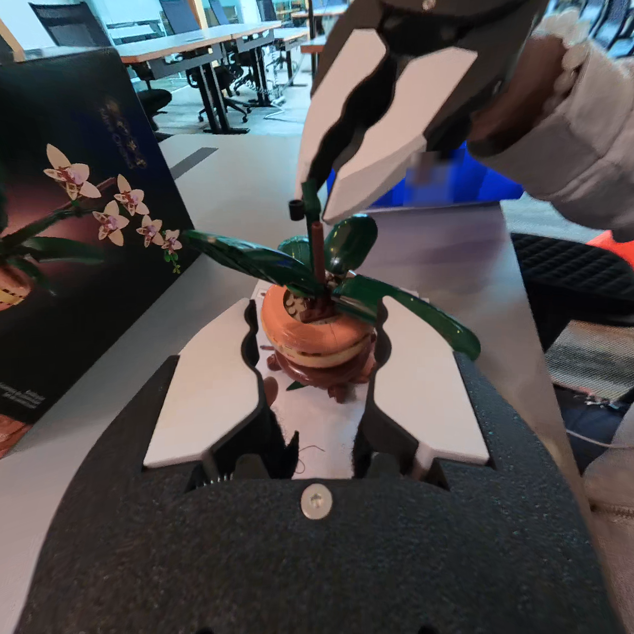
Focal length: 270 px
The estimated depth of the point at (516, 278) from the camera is 28.3 centimeters.
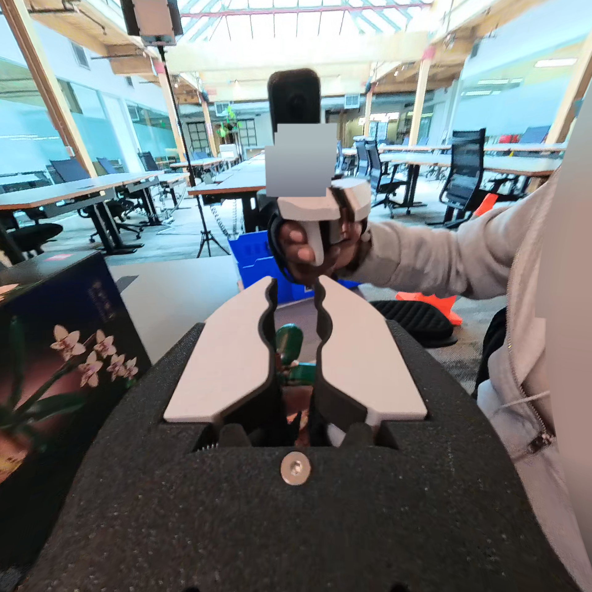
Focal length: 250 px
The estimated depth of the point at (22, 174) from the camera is 417.4 centimeters.
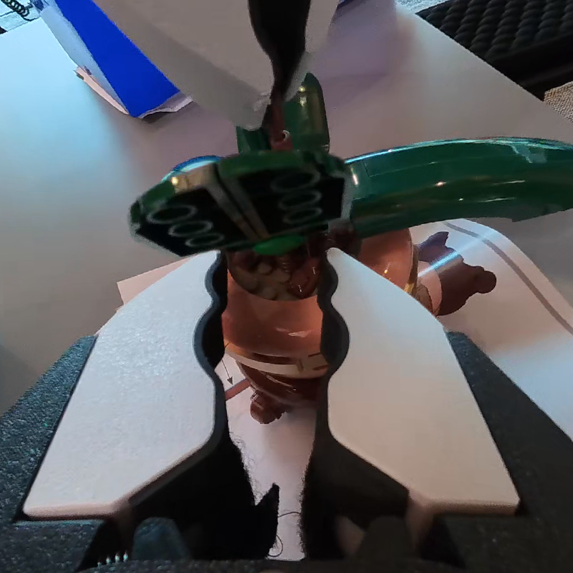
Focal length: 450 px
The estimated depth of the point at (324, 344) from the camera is 10.9 centimeters.
